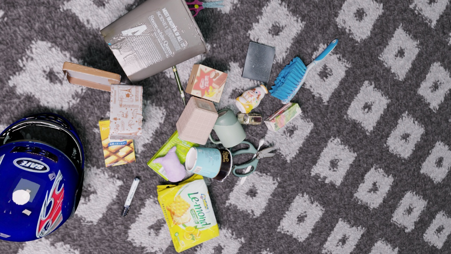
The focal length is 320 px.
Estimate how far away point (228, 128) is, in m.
1.003
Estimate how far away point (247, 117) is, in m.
1.069
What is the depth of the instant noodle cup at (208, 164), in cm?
101.8
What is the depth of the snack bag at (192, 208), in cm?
105.9
